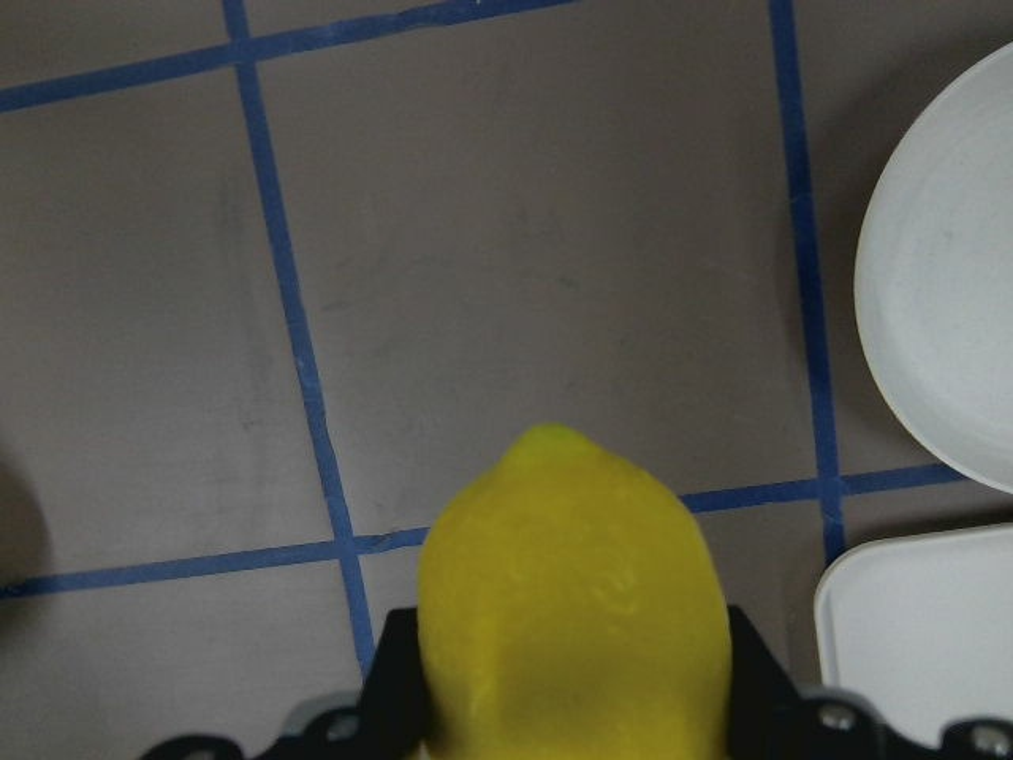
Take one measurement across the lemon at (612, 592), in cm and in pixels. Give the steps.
Physical size ≈ 5.5 cm
Edges: (420, 592), (720, 592)
Size in the image = 720 - 420 = 300 px
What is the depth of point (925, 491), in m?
0.346
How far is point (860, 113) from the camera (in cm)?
31.7
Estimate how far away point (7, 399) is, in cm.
36.7
